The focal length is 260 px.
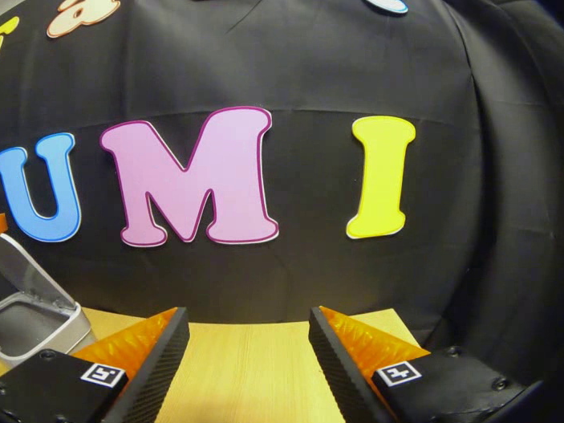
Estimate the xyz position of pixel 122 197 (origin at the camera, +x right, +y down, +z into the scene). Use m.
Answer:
(-0.337, -0.032, 0.467)

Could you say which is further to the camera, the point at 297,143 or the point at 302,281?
the point at 302,281

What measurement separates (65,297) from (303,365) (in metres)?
0.53

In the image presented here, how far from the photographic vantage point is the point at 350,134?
0.50 m

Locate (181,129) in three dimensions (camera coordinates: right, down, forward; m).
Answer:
(-0.190, -0.181, 0.444)

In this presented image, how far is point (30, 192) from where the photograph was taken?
415mm

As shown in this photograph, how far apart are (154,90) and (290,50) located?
29.8cm

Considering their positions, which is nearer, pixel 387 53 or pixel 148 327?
pixel 148 327

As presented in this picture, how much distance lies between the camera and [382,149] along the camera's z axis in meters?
0.52

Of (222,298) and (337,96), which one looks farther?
(222,298)

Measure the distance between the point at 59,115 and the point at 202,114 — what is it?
36.1 cm

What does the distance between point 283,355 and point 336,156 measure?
21.35 inches

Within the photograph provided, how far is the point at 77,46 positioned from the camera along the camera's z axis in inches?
13.14

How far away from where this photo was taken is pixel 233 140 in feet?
1.52

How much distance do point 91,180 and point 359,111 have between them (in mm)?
608

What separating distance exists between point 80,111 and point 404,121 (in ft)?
2.41

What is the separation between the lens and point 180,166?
46.5cm

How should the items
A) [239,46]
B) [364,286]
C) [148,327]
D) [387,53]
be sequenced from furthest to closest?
[364,286], [387,53], [239,46], [148,327]

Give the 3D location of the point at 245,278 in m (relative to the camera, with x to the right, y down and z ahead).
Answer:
(-0.082, 0.182, 0.584)

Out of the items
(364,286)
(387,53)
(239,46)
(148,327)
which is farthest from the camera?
(364,286)

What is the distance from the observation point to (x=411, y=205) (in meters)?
0.58

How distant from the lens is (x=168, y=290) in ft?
1.90

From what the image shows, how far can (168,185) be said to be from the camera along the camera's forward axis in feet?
1.55
